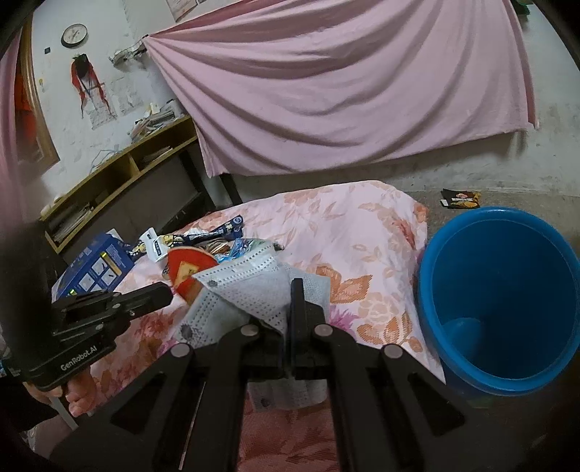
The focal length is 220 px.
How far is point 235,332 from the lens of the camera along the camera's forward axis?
0.256 ft

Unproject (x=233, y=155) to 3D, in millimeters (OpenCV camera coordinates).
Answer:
(-283, -408, 1122)

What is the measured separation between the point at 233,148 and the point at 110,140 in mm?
774

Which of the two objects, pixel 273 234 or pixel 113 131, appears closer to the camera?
pixel 273 234

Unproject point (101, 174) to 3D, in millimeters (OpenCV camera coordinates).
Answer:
(-911, -279, 787)

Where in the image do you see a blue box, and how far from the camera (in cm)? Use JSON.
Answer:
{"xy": [98, 265], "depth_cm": 26.8}

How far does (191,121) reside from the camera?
104.5 centimetres

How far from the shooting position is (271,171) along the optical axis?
111.8 cm

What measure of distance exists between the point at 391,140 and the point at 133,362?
101.8cm

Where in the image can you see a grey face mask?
[250,294]

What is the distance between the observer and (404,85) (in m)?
0.657

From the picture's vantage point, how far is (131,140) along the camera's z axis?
40.73 inches

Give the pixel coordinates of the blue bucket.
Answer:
(500, 298)

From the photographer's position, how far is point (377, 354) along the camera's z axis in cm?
6.6

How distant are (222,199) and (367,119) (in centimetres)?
112.5

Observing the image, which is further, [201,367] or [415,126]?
[415,126]

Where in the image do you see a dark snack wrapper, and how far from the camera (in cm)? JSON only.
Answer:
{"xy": [460, 199], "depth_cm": 83.6}

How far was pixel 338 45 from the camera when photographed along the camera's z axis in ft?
2.104

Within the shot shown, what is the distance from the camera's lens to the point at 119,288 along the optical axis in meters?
0.281

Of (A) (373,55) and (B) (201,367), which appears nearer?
(B) (201,367)

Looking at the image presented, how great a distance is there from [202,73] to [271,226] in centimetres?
106.0
